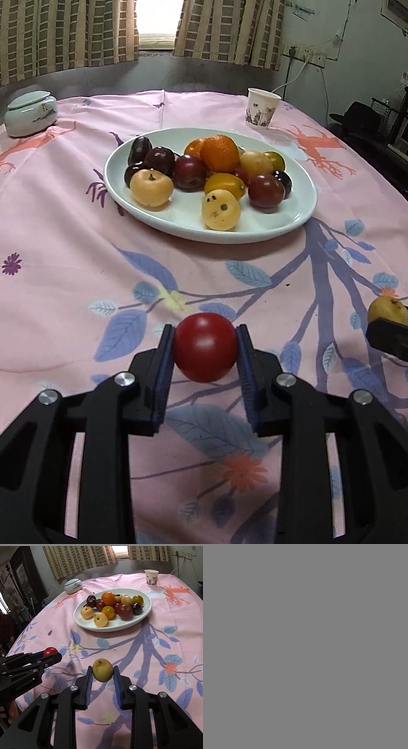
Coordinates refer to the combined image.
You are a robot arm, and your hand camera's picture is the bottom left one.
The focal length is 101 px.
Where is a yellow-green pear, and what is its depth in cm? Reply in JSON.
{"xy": [103, 672], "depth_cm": 10.6}
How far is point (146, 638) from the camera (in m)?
0.219
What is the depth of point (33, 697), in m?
0.164
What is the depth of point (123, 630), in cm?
25.2
